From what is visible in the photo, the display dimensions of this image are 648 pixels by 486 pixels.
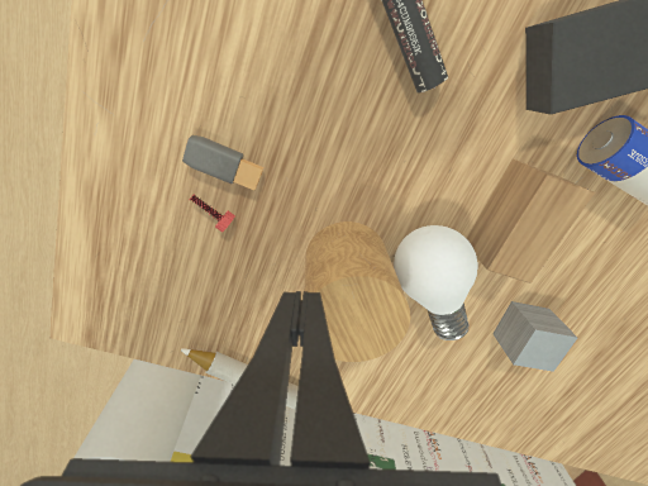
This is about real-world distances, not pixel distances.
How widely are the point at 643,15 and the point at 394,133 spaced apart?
13.1cm

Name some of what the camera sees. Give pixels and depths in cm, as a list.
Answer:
- block (525, 220): 20.8 cm
- battery (417, 42): 18.5 cm
- cylinder (357, 291): 18.8 cm
- bulb (438, 276): 21.0 cm
- plug (220, 162): 21.5 cm
- bolt (214, 214): 23.4 cm

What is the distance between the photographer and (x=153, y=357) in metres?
0.300

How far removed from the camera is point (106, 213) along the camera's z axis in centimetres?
24.1

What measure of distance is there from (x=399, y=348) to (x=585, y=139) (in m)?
0.202

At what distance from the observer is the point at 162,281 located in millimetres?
267

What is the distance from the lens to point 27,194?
1056 millimetres

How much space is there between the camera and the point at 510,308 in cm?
28.3

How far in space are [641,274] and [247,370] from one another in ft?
1.037

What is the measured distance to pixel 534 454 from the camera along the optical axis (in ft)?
1.232

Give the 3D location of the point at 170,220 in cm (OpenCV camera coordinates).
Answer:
(-10.7, -1.5, 24.5)

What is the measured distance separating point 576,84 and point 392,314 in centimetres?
15.7

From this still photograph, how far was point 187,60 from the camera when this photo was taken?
0.661 ft

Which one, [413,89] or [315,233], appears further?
[315,233]

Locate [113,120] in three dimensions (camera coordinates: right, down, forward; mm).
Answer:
(-128, -74, 215)

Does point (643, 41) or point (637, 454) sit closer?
point (643, 41)

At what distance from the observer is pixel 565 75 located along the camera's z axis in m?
0.186

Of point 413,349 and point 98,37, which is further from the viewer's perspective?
point 413,349
